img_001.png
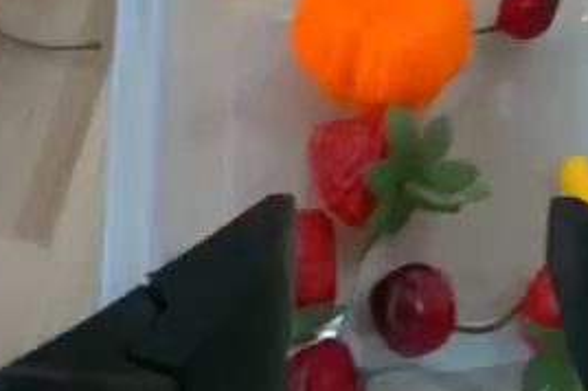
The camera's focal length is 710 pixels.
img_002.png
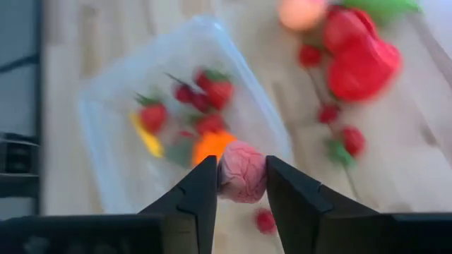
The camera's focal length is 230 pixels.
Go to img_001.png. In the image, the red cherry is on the right.
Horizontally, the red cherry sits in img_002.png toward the right.
